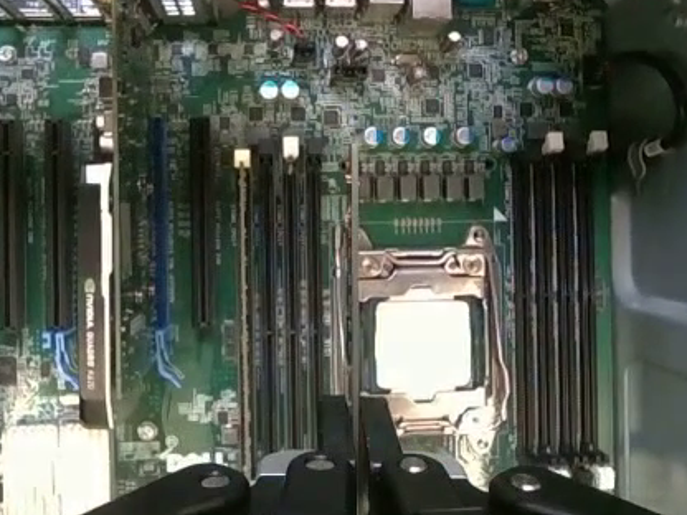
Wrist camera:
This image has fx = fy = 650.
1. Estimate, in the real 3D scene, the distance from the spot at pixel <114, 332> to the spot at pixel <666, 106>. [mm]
228
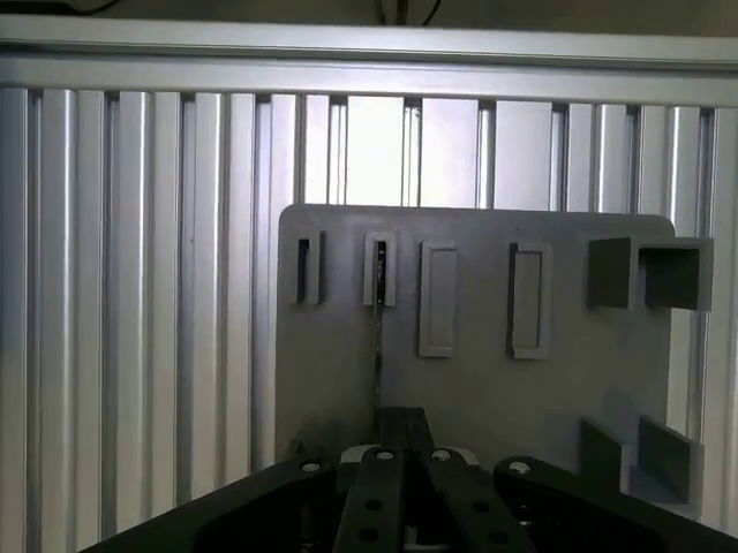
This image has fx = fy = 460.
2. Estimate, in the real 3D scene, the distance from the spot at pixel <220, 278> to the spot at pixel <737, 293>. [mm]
281
